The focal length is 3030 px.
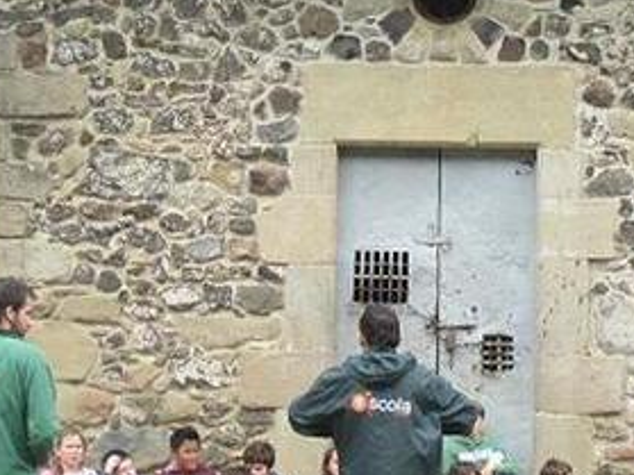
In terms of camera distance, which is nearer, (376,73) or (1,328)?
(1,328)

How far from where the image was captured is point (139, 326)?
17109mm

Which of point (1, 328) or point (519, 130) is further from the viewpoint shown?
point (519, 130)

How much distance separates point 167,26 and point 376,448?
5.76 metres

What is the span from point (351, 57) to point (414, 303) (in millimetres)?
1435

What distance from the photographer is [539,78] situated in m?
17.0

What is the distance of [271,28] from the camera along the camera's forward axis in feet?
56.1

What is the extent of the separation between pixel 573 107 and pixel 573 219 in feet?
2.04

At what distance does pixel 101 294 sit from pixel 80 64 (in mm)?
1305

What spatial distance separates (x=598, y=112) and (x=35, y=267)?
10.8ft

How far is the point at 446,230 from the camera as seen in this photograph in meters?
17.2

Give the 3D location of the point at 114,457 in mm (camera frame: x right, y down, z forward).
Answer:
(-1062, 1157, 15887)

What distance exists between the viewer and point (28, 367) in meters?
11.8

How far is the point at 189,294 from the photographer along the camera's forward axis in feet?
56.0

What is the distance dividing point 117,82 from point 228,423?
6.65 ft

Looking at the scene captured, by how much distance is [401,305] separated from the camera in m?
17.2

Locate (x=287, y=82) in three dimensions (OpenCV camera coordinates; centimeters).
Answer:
(-17, -87, 1706)

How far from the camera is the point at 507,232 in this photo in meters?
17.1

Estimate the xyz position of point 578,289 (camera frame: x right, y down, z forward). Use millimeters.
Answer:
(1459, 292, 16937)

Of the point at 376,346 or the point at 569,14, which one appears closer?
the point at 376,346

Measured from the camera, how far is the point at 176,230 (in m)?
17.1
